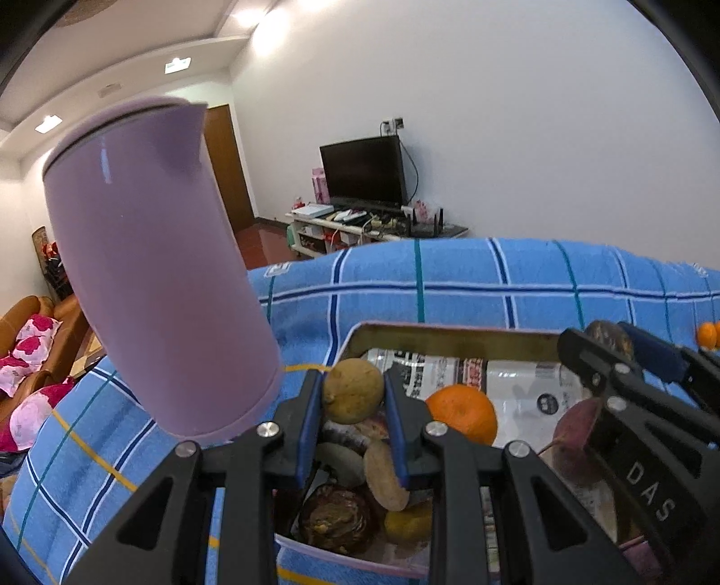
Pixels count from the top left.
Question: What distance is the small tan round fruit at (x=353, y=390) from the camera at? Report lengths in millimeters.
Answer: Around 108 millimeters.

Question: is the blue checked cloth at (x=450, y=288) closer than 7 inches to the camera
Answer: No.

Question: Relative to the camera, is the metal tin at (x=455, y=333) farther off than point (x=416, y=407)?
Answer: Yes.

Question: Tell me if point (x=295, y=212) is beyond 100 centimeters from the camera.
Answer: Yes.

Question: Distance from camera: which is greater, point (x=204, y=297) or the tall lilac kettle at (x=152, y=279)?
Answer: Point (x=204, y=297).

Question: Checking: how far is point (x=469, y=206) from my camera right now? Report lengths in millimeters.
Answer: Around 1348 millimeters.

